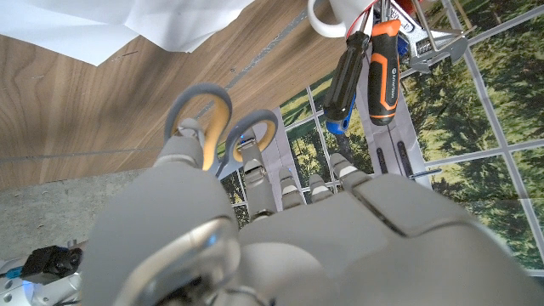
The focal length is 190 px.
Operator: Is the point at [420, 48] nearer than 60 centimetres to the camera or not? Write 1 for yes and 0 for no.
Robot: 1
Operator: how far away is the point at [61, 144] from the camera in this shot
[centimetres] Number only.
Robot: 40.3
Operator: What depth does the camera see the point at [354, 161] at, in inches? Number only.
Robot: 20.4
